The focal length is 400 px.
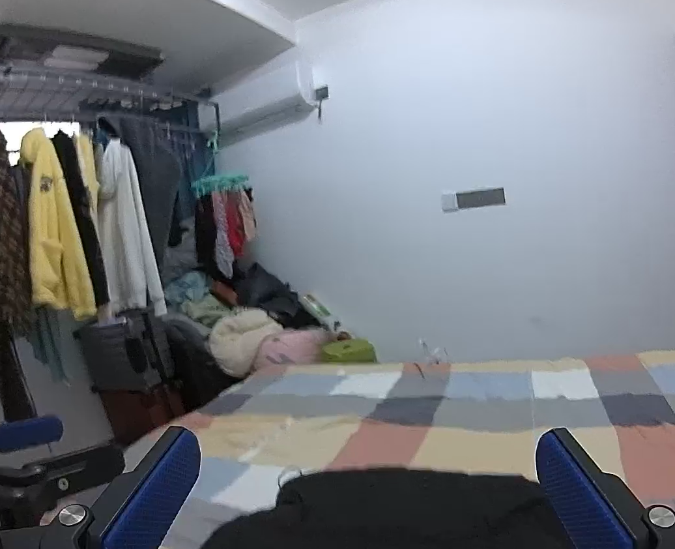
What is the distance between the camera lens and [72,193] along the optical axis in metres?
1.21

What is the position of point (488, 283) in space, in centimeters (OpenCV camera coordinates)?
(81.1, 3.8, 205.8)

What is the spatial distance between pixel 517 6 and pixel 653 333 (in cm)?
197.0

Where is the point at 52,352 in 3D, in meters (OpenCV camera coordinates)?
(-1.299, 0.310, 1.454)

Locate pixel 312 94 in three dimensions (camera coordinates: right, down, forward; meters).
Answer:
(-0.165, -1.104, 2.276)

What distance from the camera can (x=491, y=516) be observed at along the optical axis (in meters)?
0.41

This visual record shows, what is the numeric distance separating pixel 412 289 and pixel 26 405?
1.99 meters

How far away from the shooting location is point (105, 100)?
1701mm

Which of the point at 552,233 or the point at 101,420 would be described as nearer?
the point at 552,233

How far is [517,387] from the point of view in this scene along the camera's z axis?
1006mm

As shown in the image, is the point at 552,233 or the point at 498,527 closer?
the point at 498,527

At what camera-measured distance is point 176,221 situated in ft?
7.51

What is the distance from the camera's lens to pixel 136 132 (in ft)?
5.38

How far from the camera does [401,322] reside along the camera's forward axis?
7.549 feet

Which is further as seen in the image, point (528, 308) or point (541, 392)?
point (528, 308)

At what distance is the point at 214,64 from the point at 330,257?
59.59 inches

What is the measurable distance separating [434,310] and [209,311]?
51.52 inches

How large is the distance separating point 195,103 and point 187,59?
38.2cm

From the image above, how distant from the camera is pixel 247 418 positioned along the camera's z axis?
109.9cm

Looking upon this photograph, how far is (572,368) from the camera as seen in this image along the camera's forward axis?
1.02 meters

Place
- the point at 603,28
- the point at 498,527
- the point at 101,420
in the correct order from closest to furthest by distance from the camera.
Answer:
the point at 498,527 < the point at 603,28 < the point at 101,420

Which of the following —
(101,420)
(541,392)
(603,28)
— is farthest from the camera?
(101,420)

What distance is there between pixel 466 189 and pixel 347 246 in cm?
76.5
